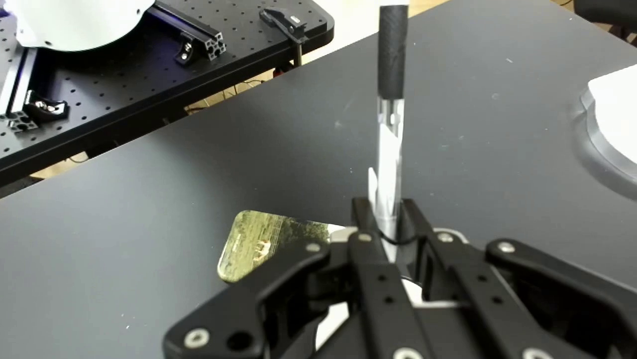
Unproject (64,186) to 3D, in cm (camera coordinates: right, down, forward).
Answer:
(-28.4, 0.6, 40.6)

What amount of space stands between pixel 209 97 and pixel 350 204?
0.913ft

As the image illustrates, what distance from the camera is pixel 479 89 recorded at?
0.48m

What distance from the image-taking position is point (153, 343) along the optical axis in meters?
0.31

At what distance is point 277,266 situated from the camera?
0.11 m

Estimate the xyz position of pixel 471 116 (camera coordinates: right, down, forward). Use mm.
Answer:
(188, -79, 452)

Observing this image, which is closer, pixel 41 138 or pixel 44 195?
pixel 44 195

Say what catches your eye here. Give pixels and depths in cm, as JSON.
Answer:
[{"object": "phone", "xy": [253, 244], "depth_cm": 35.4}, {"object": "pen", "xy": [390, 129], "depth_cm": 14.6}]

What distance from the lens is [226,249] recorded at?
1.157ft

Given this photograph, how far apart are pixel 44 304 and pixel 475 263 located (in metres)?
0.39

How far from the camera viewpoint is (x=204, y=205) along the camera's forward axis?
1.278 feet

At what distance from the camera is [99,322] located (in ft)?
1.07

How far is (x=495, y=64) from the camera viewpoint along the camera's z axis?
505 mm

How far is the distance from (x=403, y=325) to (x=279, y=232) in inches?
11.38

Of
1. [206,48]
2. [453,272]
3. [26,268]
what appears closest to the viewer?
[453,272]

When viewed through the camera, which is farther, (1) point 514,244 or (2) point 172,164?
(2) point 172,164

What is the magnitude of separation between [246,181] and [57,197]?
0.21 metres

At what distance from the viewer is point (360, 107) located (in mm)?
464
